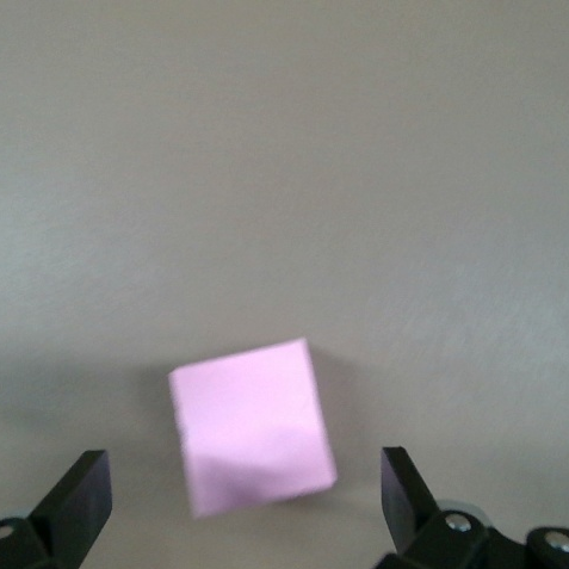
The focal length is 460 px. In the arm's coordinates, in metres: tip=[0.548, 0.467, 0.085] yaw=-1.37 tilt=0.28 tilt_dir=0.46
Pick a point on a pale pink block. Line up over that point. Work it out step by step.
Pale pink block: at (248, 412)
Spot straight below the gripper: (256, 440)
Offset right in the image ≈ -0.003 m
Offset up in the image ≈ 0.011 m
Image right, in the arm's axes = (cos(yaw), sin(yaw)) = (cos(-1.37), sin(-1.37)) = (0.199, -0.980)
Image up, in the arm's axes = (-sin(yaw), cos(yaw)) = (0.980, 0.199)
Move = offset right * image right + offset up * image up = -0.003 * (0.199, -0.980) + 0.011 * (0.980, 0.199) = (0.010, 0.005) m
Goal = tip + move = (0.548, 0.467) + (0.010, 0.005) = (0.558, 0.472) m
Length of the move = sqrt(0.010^2 + 0.005^2) = 0.011 m
Lined up already (within 0.02 m)? 0.011 < 0.02, so yes
